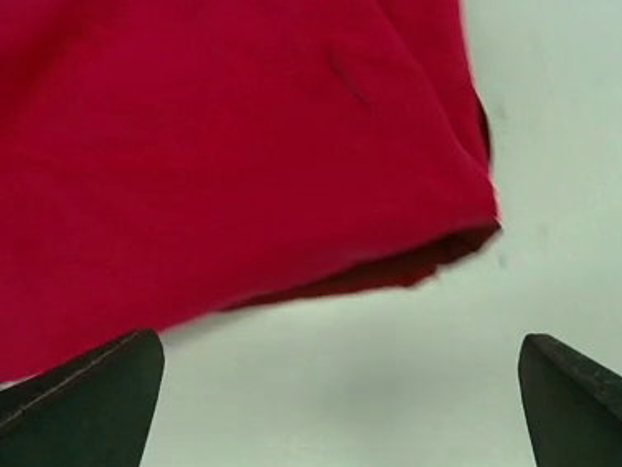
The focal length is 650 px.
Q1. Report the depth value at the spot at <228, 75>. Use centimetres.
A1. about 31.3 cm

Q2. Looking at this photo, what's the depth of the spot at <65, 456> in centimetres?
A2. about 10.6 cm

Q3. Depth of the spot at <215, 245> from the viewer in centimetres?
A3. about 29.6 cm

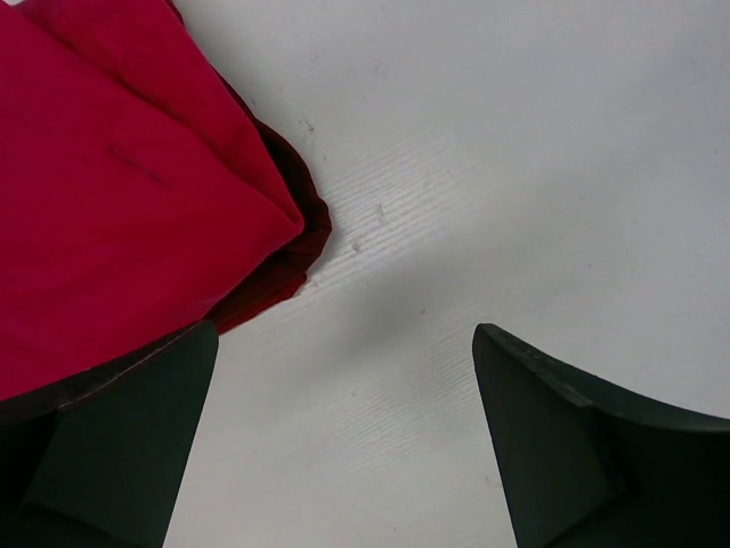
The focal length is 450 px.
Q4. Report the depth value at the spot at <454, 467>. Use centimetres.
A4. about 30.7 cm

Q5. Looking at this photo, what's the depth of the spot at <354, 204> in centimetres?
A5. about 30.1 cm

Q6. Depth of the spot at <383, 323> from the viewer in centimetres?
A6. about 30.5 cm

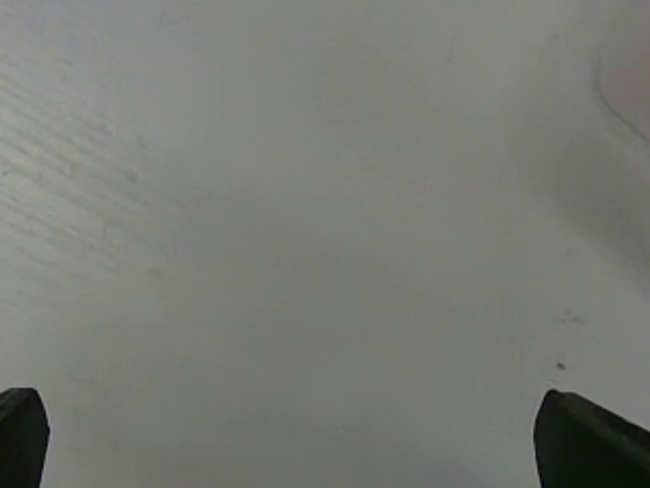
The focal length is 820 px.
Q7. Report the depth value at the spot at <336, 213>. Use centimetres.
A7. about 26.6 cm

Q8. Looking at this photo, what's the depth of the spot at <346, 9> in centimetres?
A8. about 27.1 cm

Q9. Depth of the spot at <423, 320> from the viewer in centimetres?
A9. about 27.3 cm

